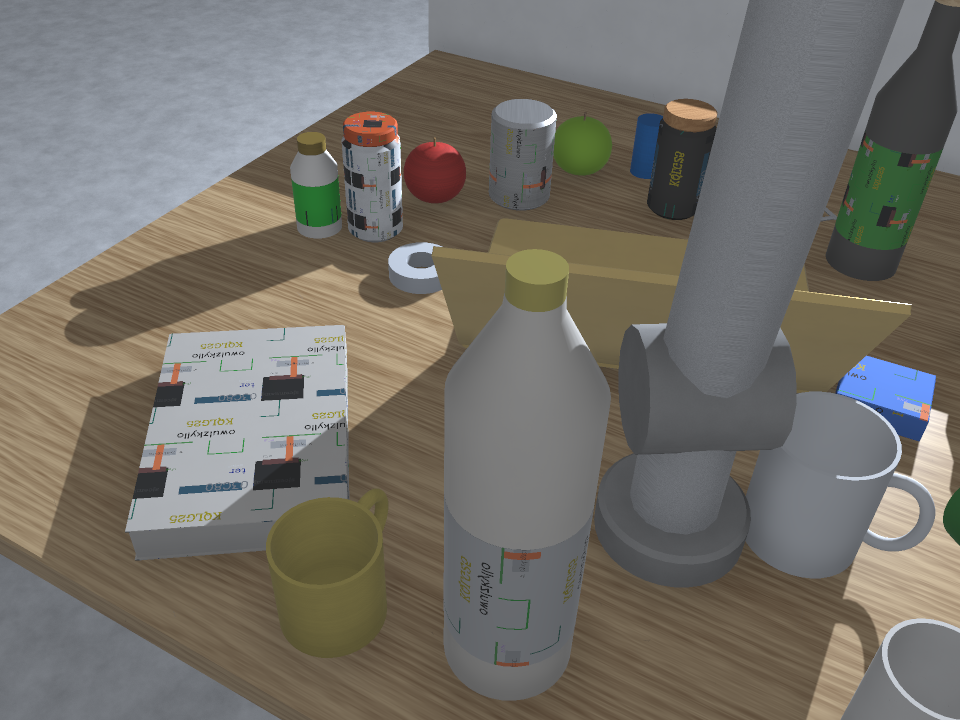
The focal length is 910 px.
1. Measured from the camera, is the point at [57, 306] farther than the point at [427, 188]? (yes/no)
No.
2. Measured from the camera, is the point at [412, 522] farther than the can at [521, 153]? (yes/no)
No.
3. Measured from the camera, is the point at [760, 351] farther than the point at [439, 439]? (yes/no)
No.
